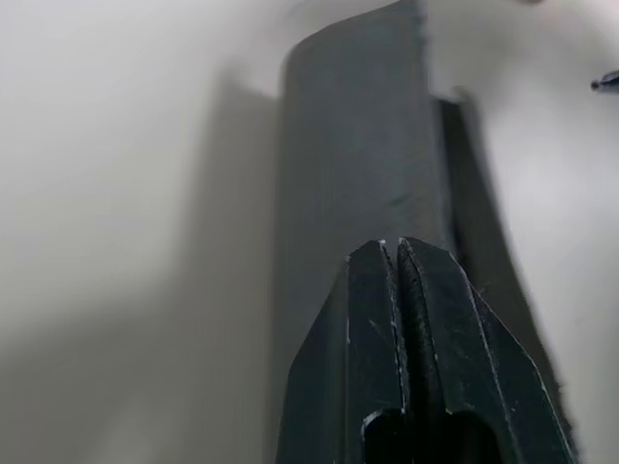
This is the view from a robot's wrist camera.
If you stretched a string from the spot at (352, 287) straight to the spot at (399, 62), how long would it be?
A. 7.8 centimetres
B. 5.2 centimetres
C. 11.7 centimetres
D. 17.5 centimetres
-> A
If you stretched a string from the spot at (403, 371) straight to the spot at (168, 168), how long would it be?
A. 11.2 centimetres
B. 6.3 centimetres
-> A
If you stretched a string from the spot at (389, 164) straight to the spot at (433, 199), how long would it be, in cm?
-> 1.5 centimetres
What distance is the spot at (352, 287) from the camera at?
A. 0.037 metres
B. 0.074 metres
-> B
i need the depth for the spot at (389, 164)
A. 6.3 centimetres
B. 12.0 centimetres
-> B
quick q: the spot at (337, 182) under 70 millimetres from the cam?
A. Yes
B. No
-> B
